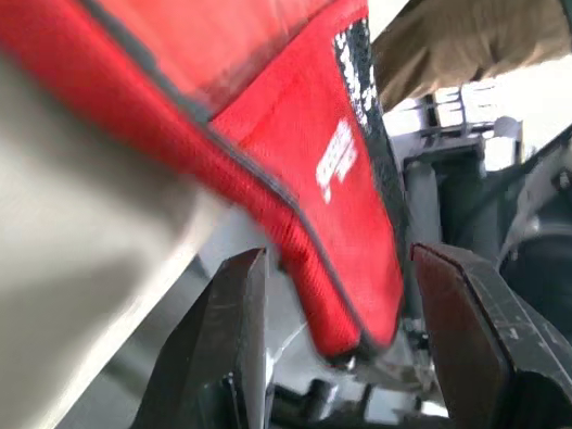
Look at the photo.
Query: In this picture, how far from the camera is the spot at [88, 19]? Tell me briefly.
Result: 3.3 inches or so.
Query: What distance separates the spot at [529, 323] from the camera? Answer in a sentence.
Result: The spot at [529, 323] sits about 2.7 inches away.
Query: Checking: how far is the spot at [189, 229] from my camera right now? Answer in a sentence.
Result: The camera is 4.5 inches from the spot at [189, 229].
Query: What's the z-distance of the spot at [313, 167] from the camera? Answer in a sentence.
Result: It's 4.8 inches away.
